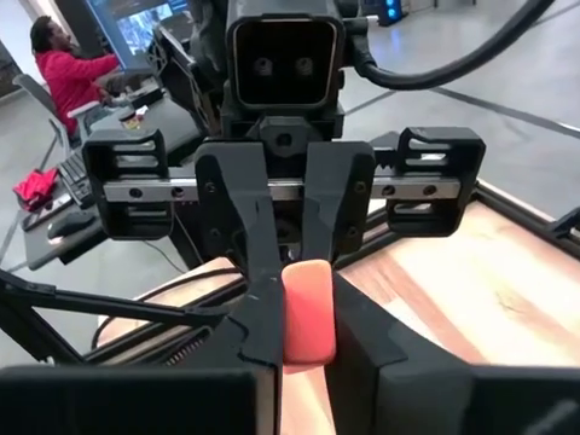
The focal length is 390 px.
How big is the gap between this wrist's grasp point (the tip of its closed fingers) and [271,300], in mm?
27

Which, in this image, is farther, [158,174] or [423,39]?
[423,39]

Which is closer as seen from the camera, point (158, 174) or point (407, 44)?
point (158, 174)

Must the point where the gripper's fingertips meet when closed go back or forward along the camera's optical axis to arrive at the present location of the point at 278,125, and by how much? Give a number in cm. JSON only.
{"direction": "forward", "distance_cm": 7.2}

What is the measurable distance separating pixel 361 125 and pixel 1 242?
300.3 centimetres

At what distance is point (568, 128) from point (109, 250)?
2.833 meters

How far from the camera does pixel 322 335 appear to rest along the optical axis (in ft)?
0.279

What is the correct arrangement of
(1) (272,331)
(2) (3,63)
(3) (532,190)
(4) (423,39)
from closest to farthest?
(1) (272,331), (3) (532,190), (4) (423,39), (2) (3,63)

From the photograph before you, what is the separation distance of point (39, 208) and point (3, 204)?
3302 mm

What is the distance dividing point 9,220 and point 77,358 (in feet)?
11.347

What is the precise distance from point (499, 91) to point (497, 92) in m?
0.020

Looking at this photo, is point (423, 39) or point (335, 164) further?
point (423, 39)

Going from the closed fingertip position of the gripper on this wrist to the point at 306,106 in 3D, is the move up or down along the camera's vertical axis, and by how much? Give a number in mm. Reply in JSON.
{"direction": "up", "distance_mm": 72}

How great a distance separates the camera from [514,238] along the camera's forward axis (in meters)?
0.619

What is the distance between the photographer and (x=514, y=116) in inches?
96.39

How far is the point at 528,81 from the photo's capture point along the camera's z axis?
8.929 feet

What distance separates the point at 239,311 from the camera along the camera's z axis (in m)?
0.079

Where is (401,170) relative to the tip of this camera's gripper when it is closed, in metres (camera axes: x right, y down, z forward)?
(0.051, -0.042, 0.088)

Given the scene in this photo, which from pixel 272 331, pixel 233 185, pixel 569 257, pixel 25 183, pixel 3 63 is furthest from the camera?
pixel 3 63

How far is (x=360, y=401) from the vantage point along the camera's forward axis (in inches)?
2.63

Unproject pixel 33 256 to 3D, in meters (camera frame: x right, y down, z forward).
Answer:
(-0.609, 0.093, 0.886)

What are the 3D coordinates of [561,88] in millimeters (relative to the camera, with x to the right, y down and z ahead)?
(1679, -799, 2541)

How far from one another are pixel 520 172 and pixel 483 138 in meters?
0.404

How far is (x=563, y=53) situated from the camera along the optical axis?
2869mm

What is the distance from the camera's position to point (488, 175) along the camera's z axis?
2105mm

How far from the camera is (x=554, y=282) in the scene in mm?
544

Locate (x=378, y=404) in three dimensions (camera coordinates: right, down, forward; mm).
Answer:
(13, 28, 59)
